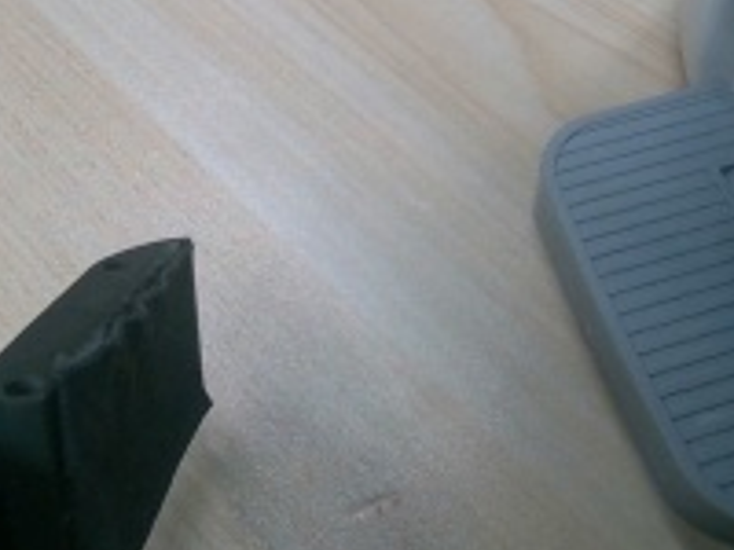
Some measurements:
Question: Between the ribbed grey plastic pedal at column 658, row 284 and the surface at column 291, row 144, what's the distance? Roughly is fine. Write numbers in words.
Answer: seven centimetres

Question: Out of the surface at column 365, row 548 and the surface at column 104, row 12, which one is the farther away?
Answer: the surface at column 104, row 12

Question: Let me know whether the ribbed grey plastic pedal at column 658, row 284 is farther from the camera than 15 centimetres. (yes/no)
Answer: no

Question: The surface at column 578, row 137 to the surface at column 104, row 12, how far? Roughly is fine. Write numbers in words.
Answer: ten centimetres

